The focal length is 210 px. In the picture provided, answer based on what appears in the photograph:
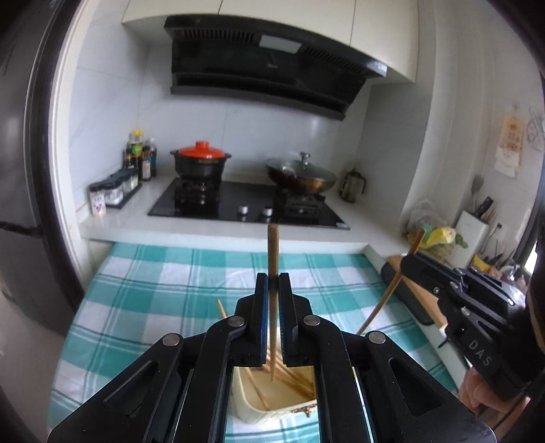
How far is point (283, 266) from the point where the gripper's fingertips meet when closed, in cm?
49.3

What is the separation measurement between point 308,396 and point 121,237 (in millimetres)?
643

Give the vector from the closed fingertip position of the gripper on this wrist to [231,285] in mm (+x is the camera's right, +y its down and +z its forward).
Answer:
(-99, 117, 386)

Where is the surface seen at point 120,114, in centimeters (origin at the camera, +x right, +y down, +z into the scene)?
(-65.3, -48.0, 64.2)

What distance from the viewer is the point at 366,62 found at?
1.946 ft

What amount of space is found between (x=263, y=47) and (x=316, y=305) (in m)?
0.96

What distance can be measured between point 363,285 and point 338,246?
6.59 inches

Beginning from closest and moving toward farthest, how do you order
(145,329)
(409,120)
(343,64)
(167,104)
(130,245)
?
(145,329), (130,245), (343,64), (409,120), (167,104)

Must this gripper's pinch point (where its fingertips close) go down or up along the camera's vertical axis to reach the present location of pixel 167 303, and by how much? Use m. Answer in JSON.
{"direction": "down", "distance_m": 0.142}

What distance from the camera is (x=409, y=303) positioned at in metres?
0.48

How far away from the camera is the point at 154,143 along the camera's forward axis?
2.923 ft

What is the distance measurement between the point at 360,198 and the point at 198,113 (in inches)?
39.04

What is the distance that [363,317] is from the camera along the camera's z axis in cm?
47.7

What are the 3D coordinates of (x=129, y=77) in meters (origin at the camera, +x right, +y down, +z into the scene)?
(-0.628, -0.659, 0.602)

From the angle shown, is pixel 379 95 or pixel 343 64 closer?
pixel 343 64

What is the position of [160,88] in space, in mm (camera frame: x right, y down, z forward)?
(-562, -699, 793)

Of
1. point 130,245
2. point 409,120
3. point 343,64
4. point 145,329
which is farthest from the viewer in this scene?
point 409,120

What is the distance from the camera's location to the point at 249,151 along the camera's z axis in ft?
3.48

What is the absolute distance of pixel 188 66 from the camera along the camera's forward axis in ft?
2.17

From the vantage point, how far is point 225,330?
0.07m

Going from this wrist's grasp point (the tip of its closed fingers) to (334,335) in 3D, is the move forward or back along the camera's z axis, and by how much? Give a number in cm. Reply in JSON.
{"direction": "back", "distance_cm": 6.1}

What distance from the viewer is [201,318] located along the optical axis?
15.99 inches

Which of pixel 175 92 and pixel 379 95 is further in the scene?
pixel 379 95

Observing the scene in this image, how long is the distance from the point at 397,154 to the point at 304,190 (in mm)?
519

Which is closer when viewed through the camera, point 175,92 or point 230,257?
point 230,257

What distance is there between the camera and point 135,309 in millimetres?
370

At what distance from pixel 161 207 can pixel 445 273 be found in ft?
2.52
